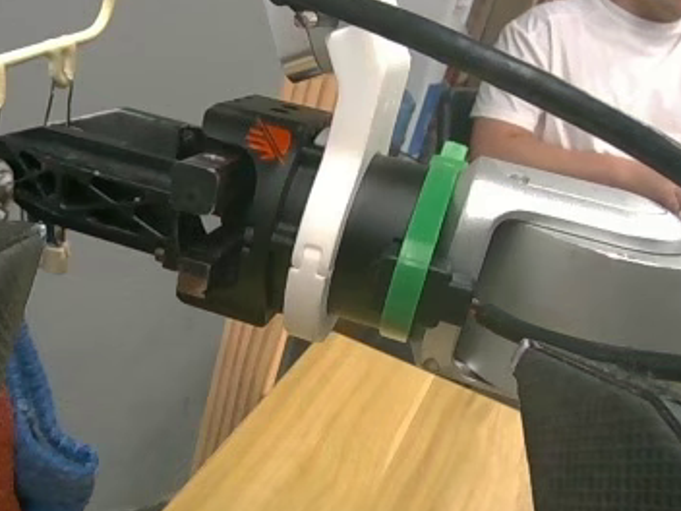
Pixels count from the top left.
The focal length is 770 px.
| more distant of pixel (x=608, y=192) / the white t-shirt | white t-shirt |
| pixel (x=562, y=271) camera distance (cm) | 18.8 |
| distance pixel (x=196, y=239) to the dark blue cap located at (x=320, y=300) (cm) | Can't see any dark blue cap |
